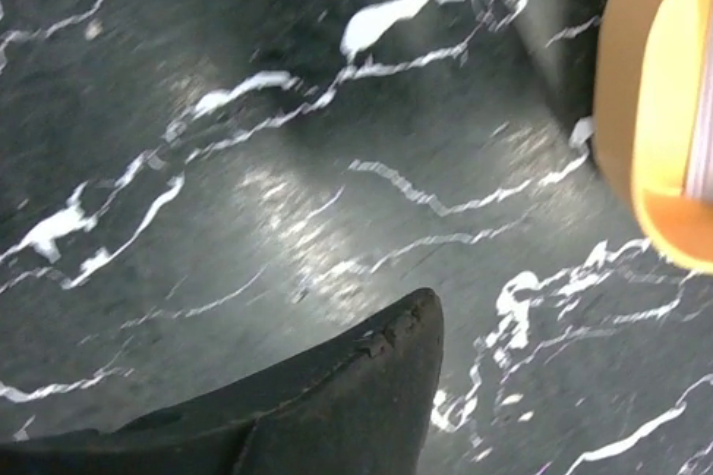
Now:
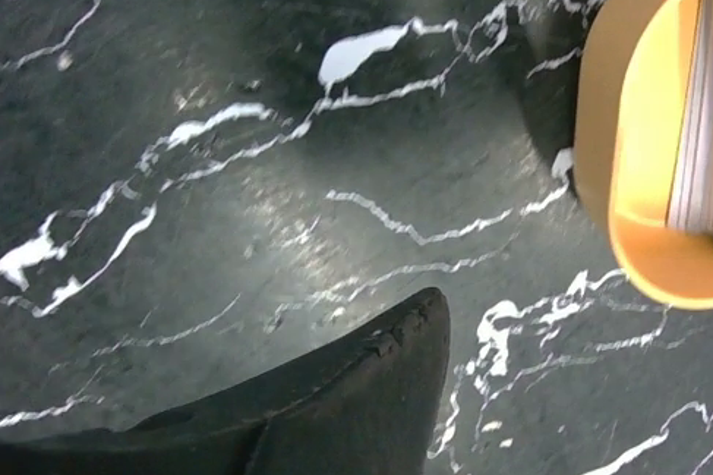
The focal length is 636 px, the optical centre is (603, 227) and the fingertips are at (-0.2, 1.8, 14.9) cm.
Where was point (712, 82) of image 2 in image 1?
out of view
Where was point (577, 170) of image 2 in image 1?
[597, 139]
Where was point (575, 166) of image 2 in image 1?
[594, 135]
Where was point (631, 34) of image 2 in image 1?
out of view
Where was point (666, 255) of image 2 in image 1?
[685, 224]
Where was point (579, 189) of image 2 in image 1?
[598, 159]
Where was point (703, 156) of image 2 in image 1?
out of view
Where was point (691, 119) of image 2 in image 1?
[708, 86]
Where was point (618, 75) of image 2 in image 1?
[639, 41]
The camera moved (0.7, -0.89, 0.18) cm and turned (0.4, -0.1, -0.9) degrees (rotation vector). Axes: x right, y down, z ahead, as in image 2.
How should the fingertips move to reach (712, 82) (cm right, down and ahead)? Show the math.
Same point in image 1: out of view, so can't triangulate
Estimated depth ~ 20.0 cm
Right of the camera = (x - centre x) * depth / focal length = (712 - 603) * 20.0 / 636 = 3.4 cm
Down from the camera = (y - centre y) * depth / focal length = (82 - 227) * 20.0 / 636 = -4.6 cm
From the fingertips = (right, down, depth) - fingertips = (3.4, -4.6, 20.0) - (-0.2, 1.8, 14.9) = (3.6, -6.4, 5.1) cm
Between the fingers? no
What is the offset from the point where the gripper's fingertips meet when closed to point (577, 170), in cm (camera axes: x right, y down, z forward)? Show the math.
Same point in image 1: (597, 139)
Lens distortion: small
Without the rotation = (597, 139) rotated by (-0.4, 0.1, 0.9) degrees = (599, 143)
Parallax in y = 143 - 170 = -27 px
Pixels from centre = 143 - 227 = -84 px
Depth = (focal length * move down - pixels from centre * move ahead) / parallax = (636 * (-0.89) - (-84) * 0.18) / (-27) = (-566.04 - (-15.12)) / (-27) = -550.92 / (-27) = 20.4 cm
Right of the camera = (x - centre x) * depth / focal length = (577 - 603) * 20.4 / 636 = -0.8 cm
Down from the camera = (y - centre y) * depth / focal length = (170 - 227) * 20.4 / 636 = -1.8 cm
From the fingertips = (right, down, depth) - fingertips = (-0.8, -1.8, 20.4) - (-0.2, 1.8, 14.9) = (-0.6, -3.6, 5.5) cm
Between the fingers? no
